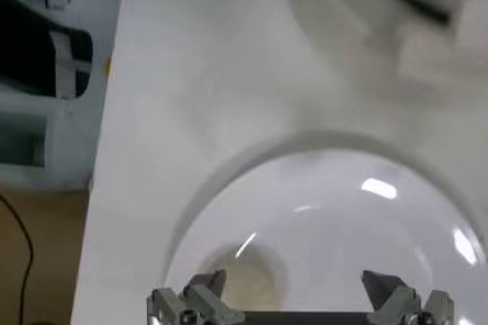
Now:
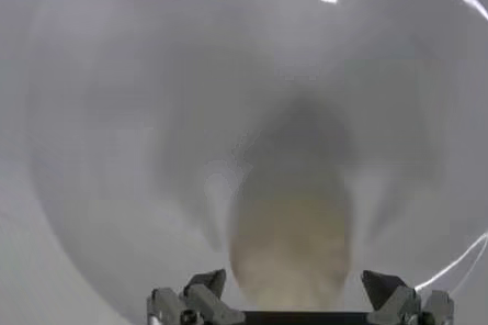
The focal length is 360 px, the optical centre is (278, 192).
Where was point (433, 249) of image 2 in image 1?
out of view
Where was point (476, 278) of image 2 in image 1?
out of view
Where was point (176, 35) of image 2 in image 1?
[263, 248]
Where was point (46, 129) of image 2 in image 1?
hidden
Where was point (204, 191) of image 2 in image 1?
out of view
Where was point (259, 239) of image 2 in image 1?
out of view
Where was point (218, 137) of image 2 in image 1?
hidden
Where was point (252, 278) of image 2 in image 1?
out of view
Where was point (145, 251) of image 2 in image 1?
out of view
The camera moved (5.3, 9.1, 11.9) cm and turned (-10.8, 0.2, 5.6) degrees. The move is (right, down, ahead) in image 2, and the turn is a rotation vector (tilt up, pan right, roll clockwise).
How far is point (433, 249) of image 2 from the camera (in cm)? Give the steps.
In image 1: out of view, so can't triangulate
Estimated depth ≈ 26.3 cm
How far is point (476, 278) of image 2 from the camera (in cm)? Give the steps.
In image 1: out of view, so can't triangulate
Estimated depth ≈ 27.1 cm
